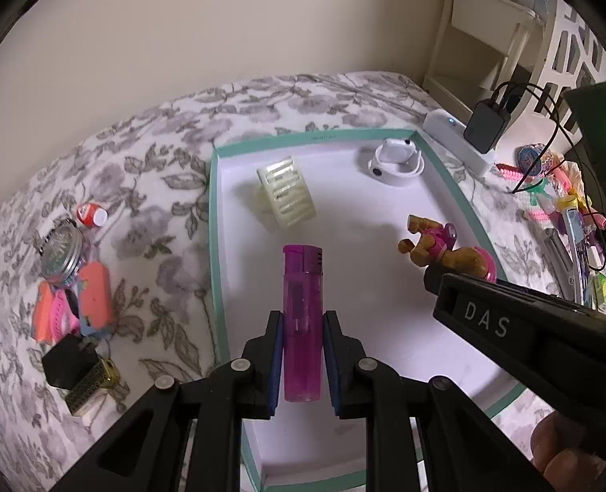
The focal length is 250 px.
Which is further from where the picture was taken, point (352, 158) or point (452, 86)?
point (452, 86)

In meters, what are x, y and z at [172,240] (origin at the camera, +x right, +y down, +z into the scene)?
(-0.121, -0.006, 0.206)

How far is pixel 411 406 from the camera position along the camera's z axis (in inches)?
2.35

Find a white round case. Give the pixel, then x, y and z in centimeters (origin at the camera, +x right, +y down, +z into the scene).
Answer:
(397, 162), at (10.8, -9.5, 25.5)

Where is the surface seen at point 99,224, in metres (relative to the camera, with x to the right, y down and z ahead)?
(-0.231, -0.028, 0.210)

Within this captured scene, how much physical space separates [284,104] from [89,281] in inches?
12.96

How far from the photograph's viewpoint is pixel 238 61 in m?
0.340

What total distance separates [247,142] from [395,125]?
8.20 inches

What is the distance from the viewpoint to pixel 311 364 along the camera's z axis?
0.107 metres

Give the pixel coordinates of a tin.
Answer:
(60, 249)

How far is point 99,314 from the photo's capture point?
0.151m

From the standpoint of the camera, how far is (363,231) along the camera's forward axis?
0.687ft

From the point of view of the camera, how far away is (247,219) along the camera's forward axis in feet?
0.702

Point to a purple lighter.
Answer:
(302, 313)

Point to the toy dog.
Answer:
(446, 249)

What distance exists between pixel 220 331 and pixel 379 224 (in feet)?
0.516

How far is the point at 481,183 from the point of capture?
255mm

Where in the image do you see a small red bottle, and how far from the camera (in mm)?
(90, 215), 200 mm

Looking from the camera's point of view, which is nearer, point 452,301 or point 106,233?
point 452,301

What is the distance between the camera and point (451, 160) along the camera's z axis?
27.1cm

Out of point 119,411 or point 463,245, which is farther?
point 463,245

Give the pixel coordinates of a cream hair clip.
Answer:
(287,193)

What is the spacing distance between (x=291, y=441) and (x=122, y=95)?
0.558m
